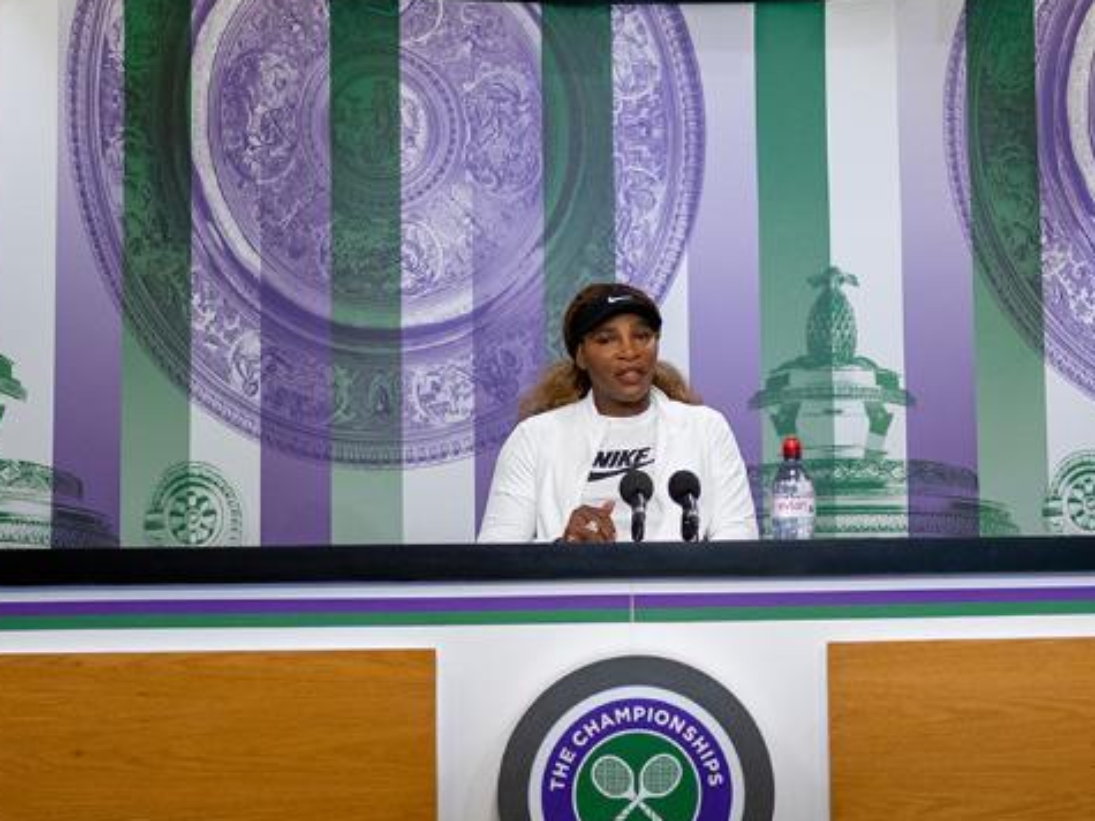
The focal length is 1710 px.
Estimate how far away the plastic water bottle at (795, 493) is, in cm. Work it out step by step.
Opposite edges: (794, 434), (792, 540)
Actual size: about 27.1 cm
Apparent size = sqrt((794 - 792)^2 + (540 - 434)^2) = 106 px
Distance = focal length * actual size / apparent size = 1710 * 27.1 / 106 = 437.2 cm
